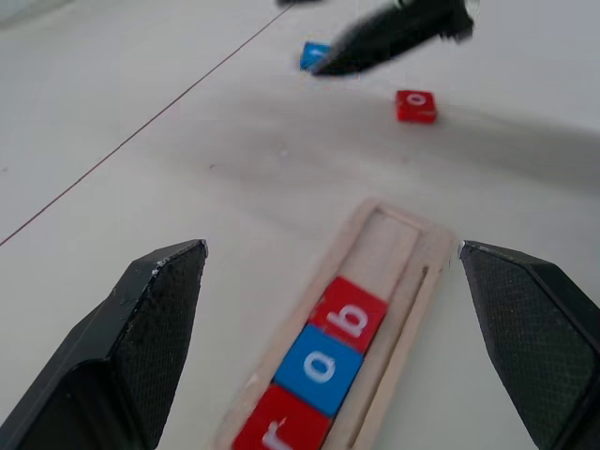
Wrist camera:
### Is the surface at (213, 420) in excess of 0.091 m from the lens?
Yes

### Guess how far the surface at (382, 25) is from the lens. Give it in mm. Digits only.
201

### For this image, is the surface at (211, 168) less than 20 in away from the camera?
Yes

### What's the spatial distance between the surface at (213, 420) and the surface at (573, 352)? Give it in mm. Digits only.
138

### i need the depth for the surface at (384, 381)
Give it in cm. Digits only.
16.6

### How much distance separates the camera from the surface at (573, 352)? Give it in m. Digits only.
0.061

